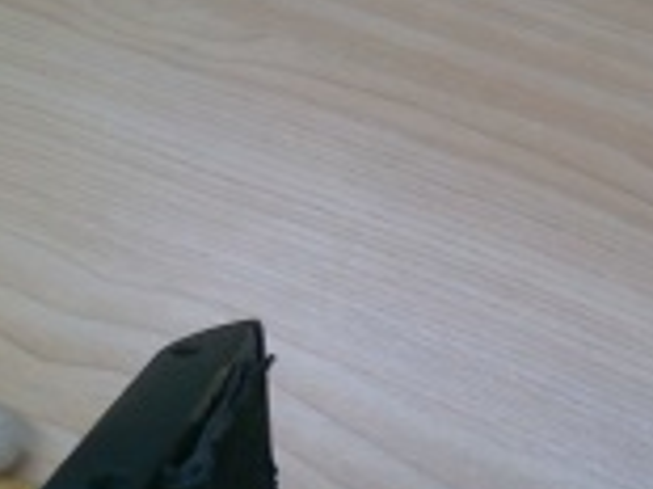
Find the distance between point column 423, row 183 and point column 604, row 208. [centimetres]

5.2

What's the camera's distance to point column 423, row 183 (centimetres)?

26.3

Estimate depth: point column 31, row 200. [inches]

11.2

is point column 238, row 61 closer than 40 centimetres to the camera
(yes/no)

Yes.

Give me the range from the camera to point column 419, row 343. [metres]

0.231

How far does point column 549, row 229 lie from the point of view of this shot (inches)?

9.7

